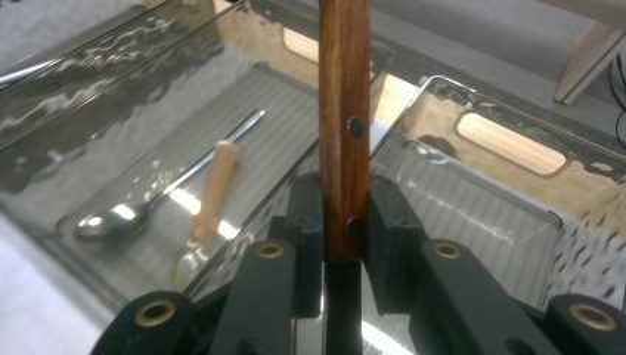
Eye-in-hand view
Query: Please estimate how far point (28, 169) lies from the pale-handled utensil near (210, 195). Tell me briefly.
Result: Between point (28, 169) and the pale-handled utensil near (210, 195), the distance is 116mm.
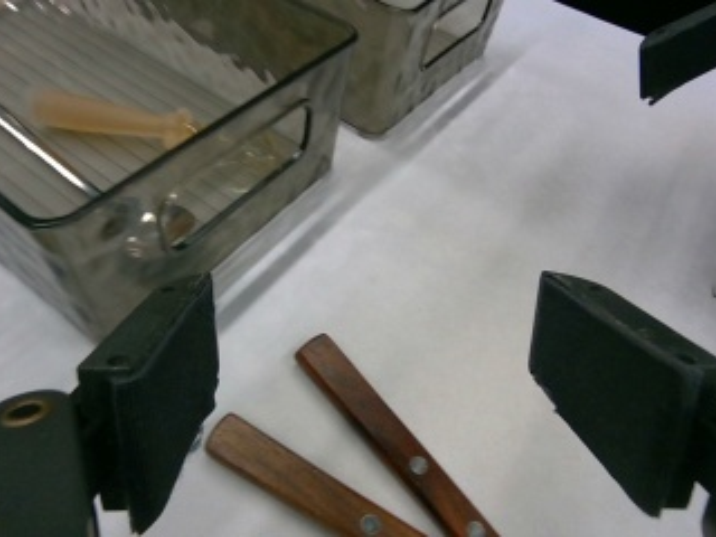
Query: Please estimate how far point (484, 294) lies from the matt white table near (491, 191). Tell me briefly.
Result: Between point (484, 294) and the matt white table near (491, 191), the distance is 72mm.
